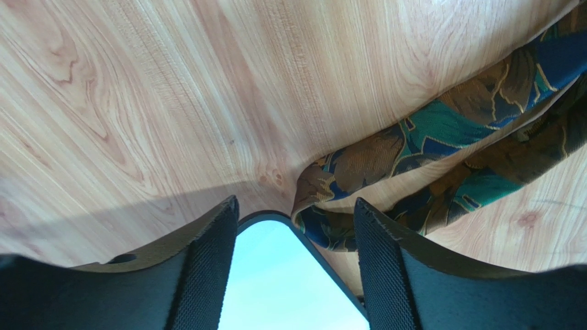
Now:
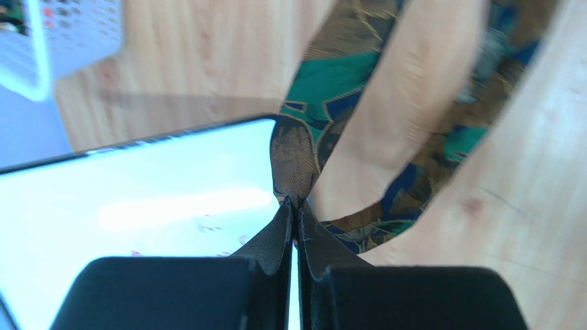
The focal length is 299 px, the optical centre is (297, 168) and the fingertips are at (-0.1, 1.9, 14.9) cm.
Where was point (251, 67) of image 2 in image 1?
[188, 157]
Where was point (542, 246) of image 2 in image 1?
out of view
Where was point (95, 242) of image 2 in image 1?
out of view
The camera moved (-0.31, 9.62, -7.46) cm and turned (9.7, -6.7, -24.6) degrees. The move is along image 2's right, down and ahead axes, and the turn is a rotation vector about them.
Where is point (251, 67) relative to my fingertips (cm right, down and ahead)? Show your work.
In image 1: (188, 157)
Lens distortion: small
Corrected for the turn = (188, 157) rotated by (-9.7, 6.7, 24.6) degrees = (229, 170)
Shift in y = 170 - 67 = 103 px
Pixels from centre = 170 - 168 = 2 px
Depth = (focal length * move down - pixels from centre * move ahead) / shift = (299 * 9.62 - 2 * (-7.46)) / 103 = (2876.38 - (-14.92)) / 103 = 2891.3 / 103 = 28.1 cm
Right of the camera = (x - centre x) * depth / focal length = (251 - 297) * 28.1 / 299 = -4.3 cm
Down from the camera = (y - centre y) * depth / focal length = (67 - 168) * 28.1 / 299 = -9.5 cm
Offset = (right, down, depth) - fingertips = (-4.3, -9.5, 28.1) - (-0.1, 1.9, 14.9) = (-4.2, -11.4, 13.2) cm
Between the fingers? no
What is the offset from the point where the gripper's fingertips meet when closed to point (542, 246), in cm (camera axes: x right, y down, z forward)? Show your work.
In image 1: out of view, so can't triangulate
Depth by eye ≈ 22.5 cm
Right of the camera ≈ 18.7 cm
Down from the camera ≈ 6.0 cm
Offset = (right, down, depth) - fingertips = (18.7, 6.0, 22.5) - (-0.1, 1.9, 14.9) = (18.8, 4.1, 7.6) cm
Between the fingers? no
